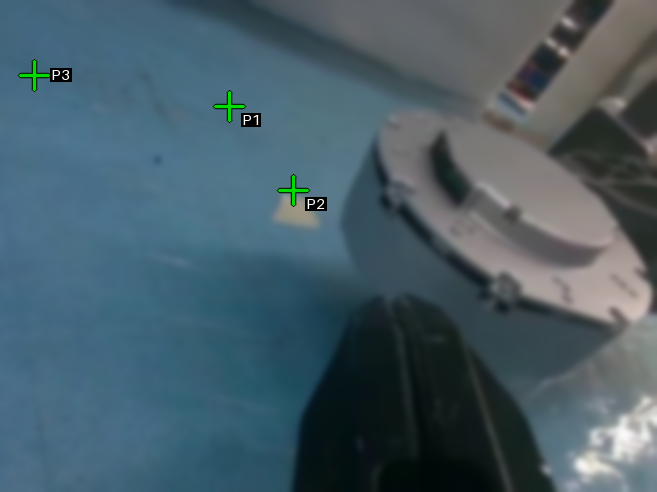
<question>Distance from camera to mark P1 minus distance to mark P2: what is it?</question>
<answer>It's 51 millimeters farther away.</answer>
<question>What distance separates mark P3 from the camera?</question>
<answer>The depth is 223 millimeters.</answer>
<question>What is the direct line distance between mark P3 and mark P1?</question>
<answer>114 millimeters or so.</answer>
